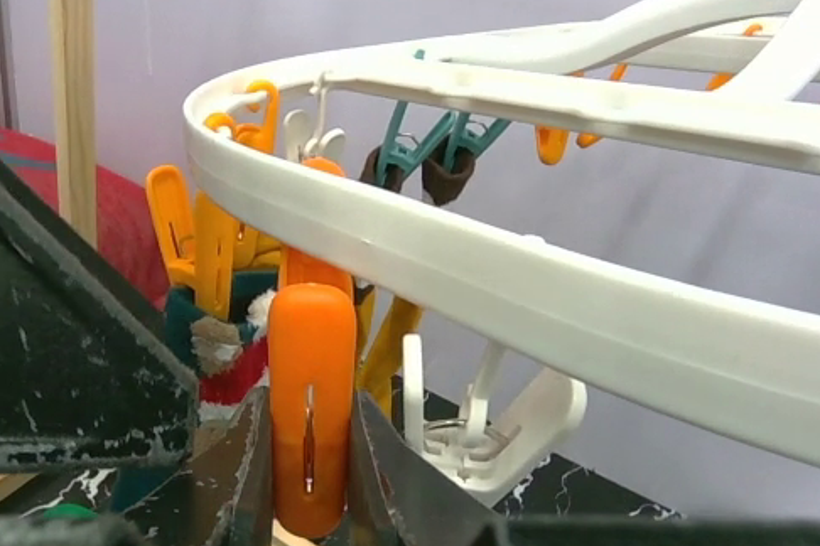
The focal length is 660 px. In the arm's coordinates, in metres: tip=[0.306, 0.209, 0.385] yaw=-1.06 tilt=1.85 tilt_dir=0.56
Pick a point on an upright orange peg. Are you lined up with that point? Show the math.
Upright orange peg: at (311, 396)
Where the gripper would land if it went straight down: (312, 404)
Offset right in the image: about -0.003 m
Offset up in the image: about -0.022 m
Image right, in the arm's axes = (cos(yaw), sin(yaw)) = (cos(-1.06), sin(-1.06)) = (0.489, -0.872)
Image up, in the arm's axes = (-sin(yaw), cos(yaw)) = (0.872, 0.489)
Move = offset right * image right + offset up * image up = -0.003 * (0.489, -0.872) + (-0.022) * (0.872, 0.489) = (-0.021, -0.008) m
Goal = tip + move = (0.306, 0.209) + (-0.021, -0.008) = (0.285, 0.201) m
Distance to move = sqrt((-0.021)^2 + (-0.008)^2) = 0.022 m
Lined up (within 0.02 m)? 0.022 >= 0.02, so no
